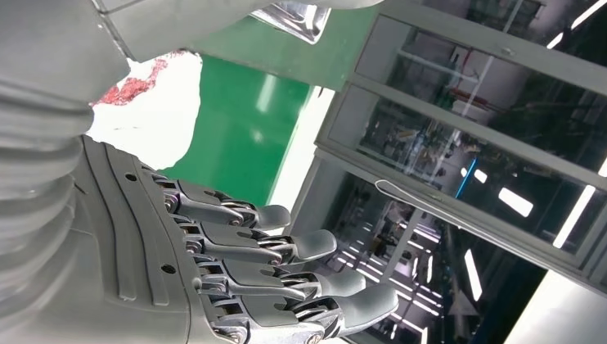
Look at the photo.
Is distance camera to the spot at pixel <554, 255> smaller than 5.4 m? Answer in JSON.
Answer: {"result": true}
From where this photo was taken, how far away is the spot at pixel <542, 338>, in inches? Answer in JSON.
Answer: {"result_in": 92.7}
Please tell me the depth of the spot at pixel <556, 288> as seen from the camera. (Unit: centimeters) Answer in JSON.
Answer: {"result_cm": 232.0}
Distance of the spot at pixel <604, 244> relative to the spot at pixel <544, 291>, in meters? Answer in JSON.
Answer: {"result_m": 0.491}
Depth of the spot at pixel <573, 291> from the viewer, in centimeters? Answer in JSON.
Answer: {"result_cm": 227.4}
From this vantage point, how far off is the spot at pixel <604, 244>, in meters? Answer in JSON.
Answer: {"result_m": 2.208}
